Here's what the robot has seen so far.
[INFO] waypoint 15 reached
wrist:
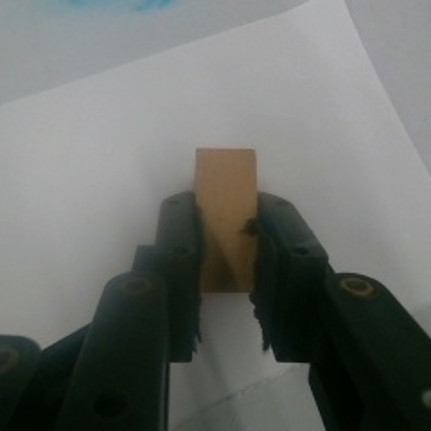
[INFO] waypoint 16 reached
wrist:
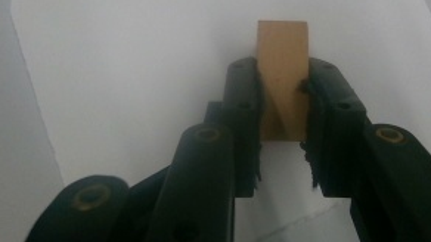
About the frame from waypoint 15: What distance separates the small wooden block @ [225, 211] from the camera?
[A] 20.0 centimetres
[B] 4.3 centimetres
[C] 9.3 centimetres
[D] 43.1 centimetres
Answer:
C
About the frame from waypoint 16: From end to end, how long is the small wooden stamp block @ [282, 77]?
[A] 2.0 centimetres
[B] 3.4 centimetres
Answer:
B
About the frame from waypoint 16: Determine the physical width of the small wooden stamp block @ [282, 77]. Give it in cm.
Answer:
1.2 centimetres
